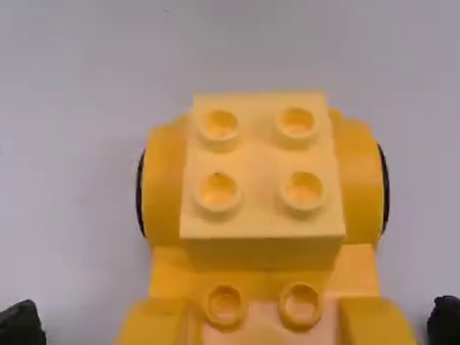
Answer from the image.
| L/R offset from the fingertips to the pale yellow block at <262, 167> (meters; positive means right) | +0.005 |
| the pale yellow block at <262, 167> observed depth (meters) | 0.086 |
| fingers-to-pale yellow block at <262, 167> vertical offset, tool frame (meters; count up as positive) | +0.036 |
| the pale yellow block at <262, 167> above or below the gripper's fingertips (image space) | above |
